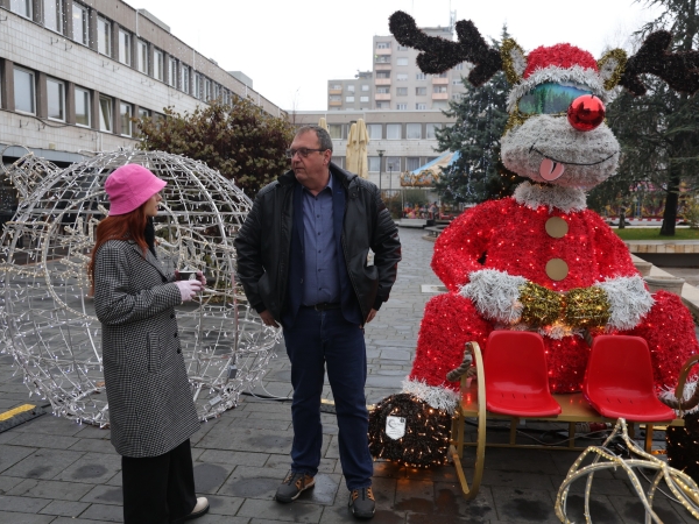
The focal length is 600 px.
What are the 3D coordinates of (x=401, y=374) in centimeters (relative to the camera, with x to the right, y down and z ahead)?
(50, 109, 590)

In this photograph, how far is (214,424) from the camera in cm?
440

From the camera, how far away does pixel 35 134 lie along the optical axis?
18.2 metres

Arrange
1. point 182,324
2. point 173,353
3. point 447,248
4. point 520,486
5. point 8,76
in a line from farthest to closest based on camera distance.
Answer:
point 8,76
point 182,324
point 447,248
point 520,486
point 173,353

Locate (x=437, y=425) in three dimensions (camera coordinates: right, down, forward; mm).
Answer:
(513, 958, 3555)

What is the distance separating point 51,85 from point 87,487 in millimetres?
19275

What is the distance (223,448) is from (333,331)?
142 centimetres

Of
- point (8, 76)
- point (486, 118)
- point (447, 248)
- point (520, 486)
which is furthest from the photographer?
point (486, 118)

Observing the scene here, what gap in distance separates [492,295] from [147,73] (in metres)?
25.6

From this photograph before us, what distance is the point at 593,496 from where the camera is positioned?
345 cm

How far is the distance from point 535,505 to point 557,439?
3.57ft

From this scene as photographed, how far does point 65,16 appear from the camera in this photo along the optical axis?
19820mm

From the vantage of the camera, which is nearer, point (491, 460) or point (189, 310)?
point (491, 460)

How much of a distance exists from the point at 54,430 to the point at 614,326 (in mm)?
3839

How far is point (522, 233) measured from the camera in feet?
13.6

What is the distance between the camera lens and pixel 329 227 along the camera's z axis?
3182mm

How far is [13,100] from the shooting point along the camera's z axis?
56.2ft

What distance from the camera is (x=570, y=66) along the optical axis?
412cm

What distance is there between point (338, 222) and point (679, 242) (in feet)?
50.2

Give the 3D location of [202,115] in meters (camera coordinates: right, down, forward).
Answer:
(-2.78, -2.75, 11.27)

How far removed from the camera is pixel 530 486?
3.56 meters

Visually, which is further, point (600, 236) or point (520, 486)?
point (600, 236)

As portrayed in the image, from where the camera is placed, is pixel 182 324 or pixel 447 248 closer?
pixel 447 248
